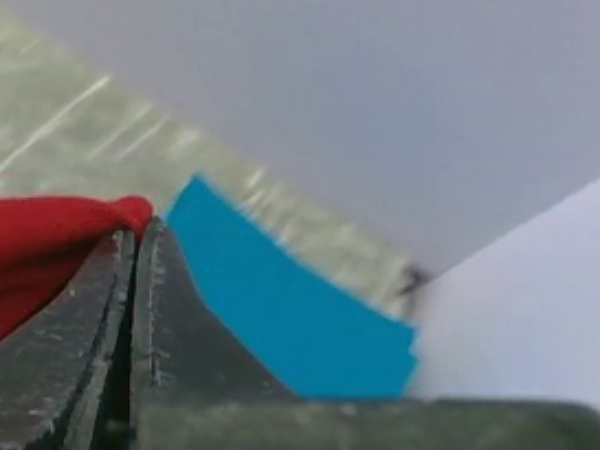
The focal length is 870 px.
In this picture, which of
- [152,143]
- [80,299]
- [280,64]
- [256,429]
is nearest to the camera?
[256,429]

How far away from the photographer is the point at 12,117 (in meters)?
0.676

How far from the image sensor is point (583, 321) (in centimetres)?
62.9

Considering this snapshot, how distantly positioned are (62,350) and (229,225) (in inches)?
24.00

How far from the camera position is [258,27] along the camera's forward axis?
668 mm

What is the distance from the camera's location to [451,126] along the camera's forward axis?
27.54 inches

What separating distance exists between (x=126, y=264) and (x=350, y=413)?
0.092 m

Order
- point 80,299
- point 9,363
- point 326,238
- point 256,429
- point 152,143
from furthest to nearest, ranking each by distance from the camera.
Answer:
point 326,238 → point 152,143 → point 80,299 → point 9,363 → point 256,429

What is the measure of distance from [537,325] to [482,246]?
0.140 metres

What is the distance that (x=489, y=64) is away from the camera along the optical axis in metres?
0.643

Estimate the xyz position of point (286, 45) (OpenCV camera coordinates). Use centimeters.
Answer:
(-1.1, -14.1, 67.5)

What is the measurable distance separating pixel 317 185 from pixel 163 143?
147 mm

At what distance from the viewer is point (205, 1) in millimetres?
659

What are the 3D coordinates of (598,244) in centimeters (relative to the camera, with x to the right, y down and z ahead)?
(21.0, 1.2, 65.6)

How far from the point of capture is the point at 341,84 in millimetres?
693

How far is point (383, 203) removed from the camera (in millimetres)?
790

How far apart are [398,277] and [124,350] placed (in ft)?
2.395

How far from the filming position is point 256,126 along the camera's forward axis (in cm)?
75.5

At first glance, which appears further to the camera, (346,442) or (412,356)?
(412,356)

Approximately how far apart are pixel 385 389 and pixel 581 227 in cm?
19.2

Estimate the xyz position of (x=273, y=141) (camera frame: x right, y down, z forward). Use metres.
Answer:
(-0.024, -0.074, 0.765)

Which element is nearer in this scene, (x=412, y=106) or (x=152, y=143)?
(x=412, y=106)

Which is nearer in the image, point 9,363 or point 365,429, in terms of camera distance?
point 365,429
